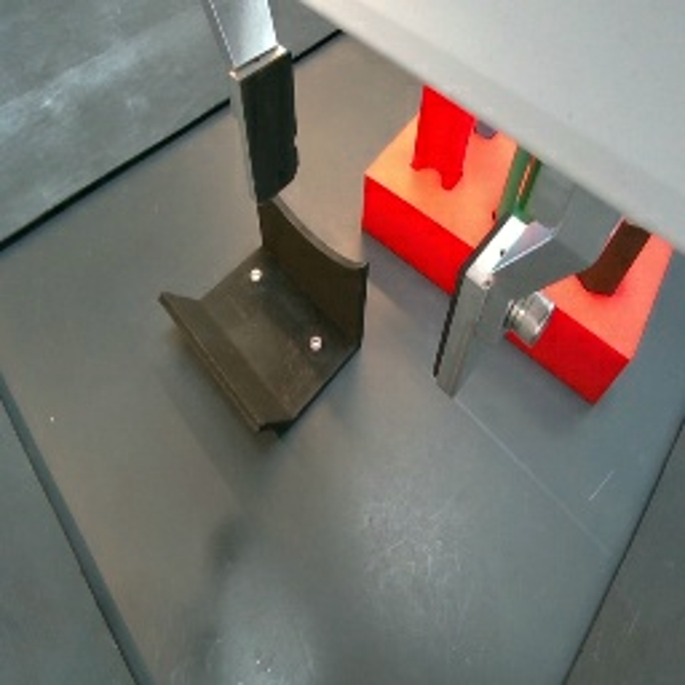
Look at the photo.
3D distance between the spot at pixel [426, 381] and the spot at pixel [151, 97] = 36.8 cm
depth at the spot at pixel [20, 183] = 39.3 cm
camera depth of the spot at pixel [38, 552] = 25.5 cm
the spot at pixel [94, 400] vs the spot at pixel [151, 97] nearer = The spot at pixel [94, 400]
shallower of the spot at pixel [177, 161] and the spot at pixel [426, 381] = The spot at pixel [426, 381]
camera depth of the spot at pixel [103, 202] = 42.0 cm
